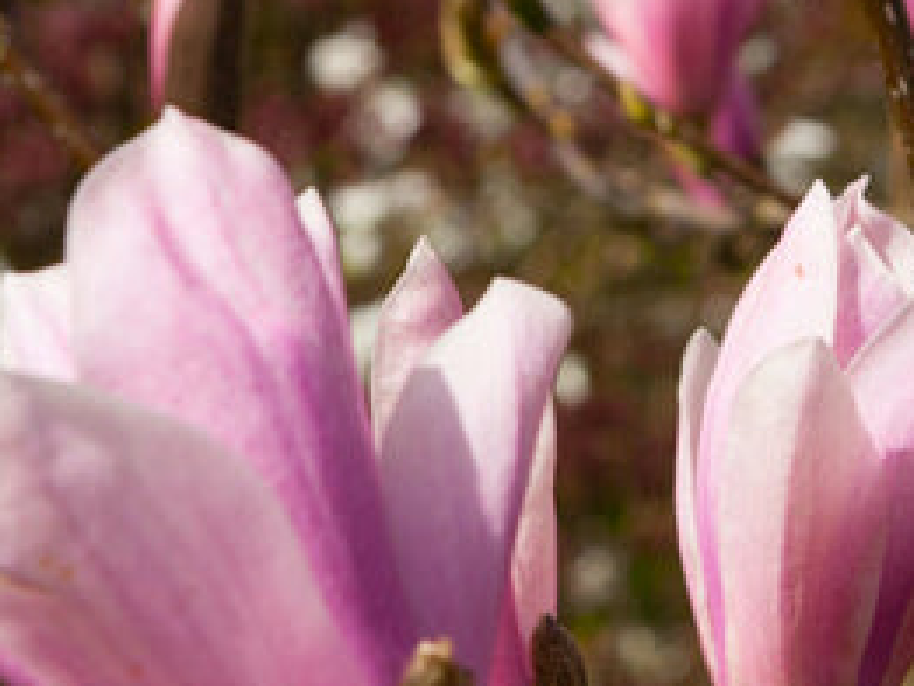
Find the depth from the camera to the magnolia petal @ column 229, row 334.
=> 39.7 centimetres
